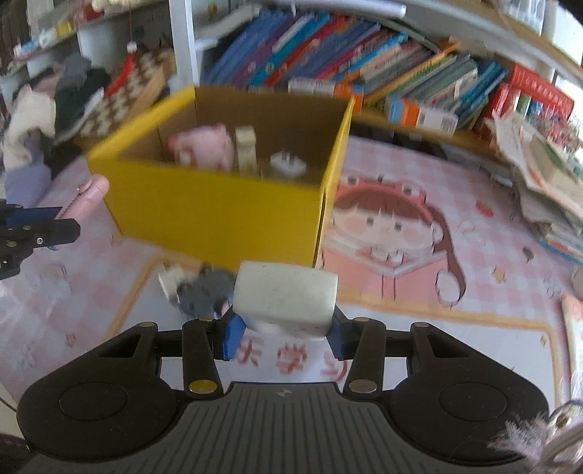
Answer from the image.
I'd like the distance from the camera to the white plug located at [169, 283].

Somewhere near 0.229 meters.

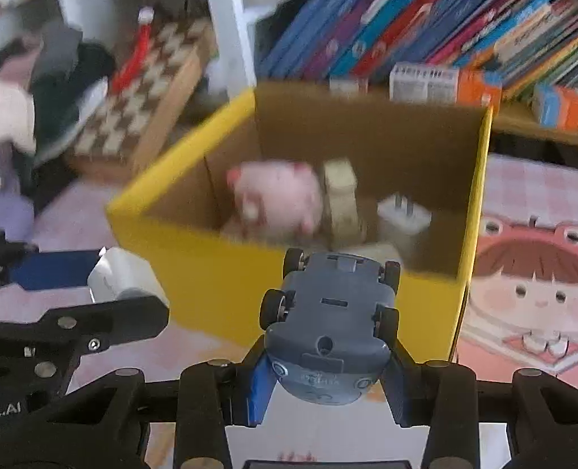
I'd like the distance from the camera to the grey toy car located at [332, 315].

Somewhere near 0.114 meters.

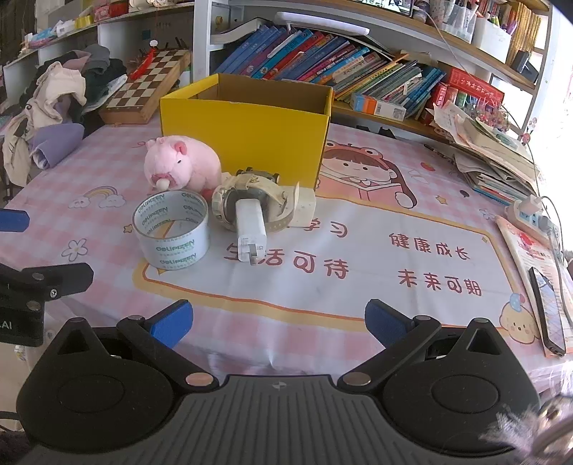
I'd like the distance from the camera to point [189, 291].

Somewhere near 0.244 meters.

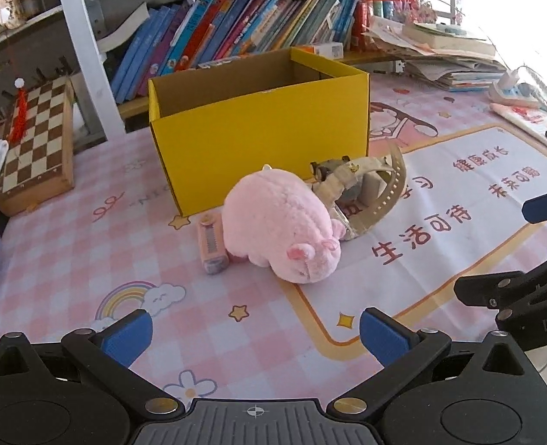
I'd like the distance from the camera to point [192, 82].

Somewhere near 0.450 meters.

